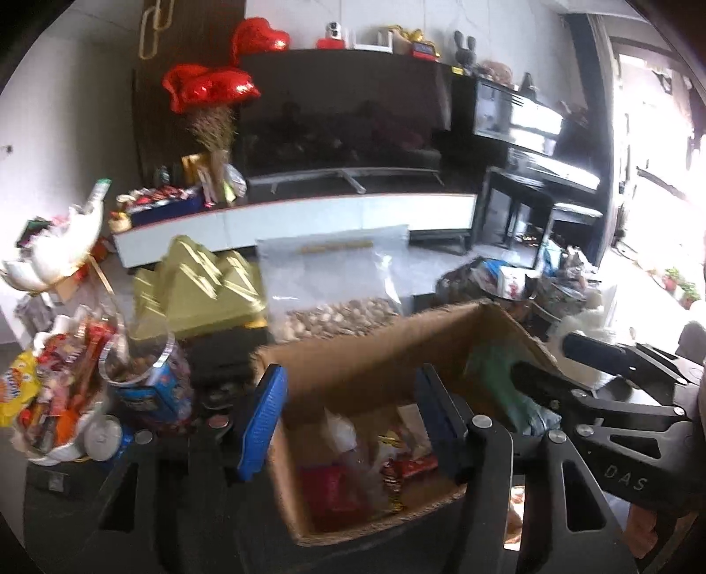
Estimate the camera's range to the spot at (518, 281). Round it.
16 inches from the camera.
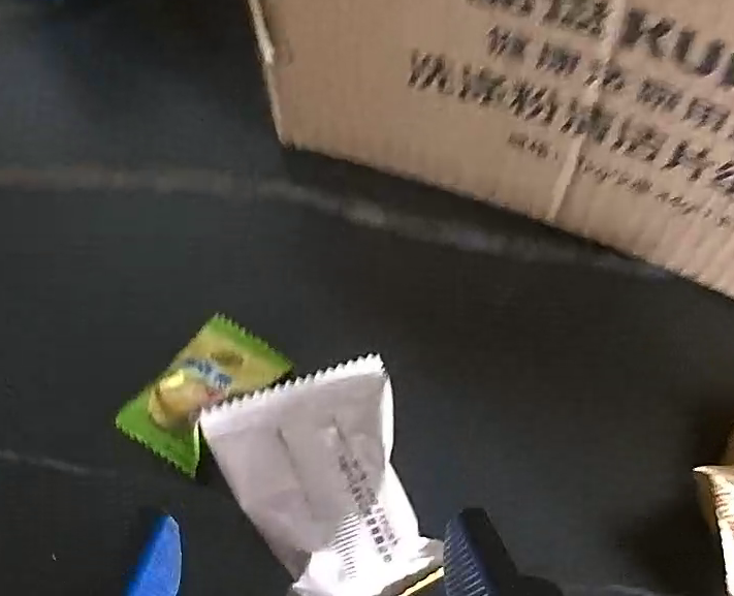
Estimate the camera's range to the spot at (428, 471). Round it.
7 inches from the camera.
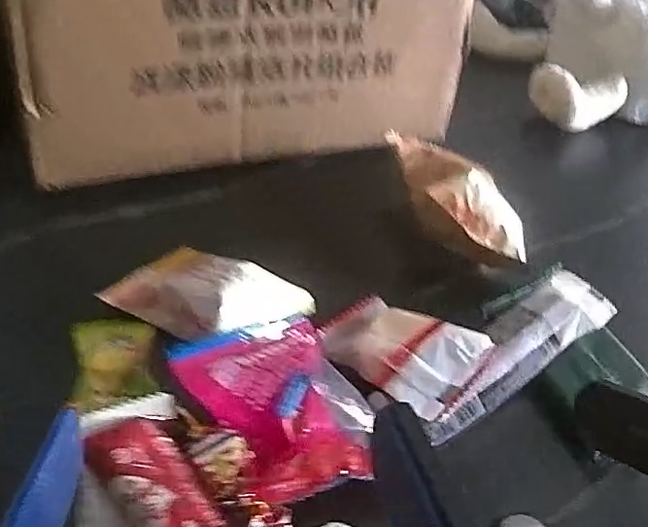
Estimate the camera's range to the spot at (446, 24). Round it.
11 inches from the camera.
